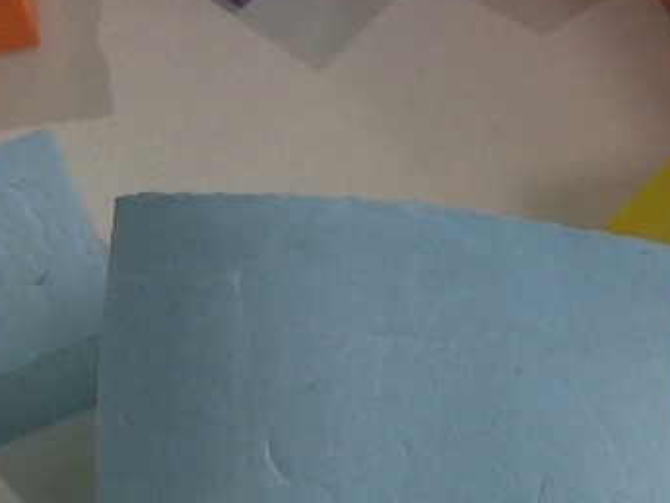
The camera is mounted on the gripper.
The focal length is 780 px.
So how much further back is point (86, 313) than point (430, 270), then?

106 millimetres

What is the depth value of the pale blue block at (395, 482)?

68 millimetres

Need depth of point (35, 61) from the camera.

284 millimetres

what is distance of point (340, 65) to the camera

297 millimetres

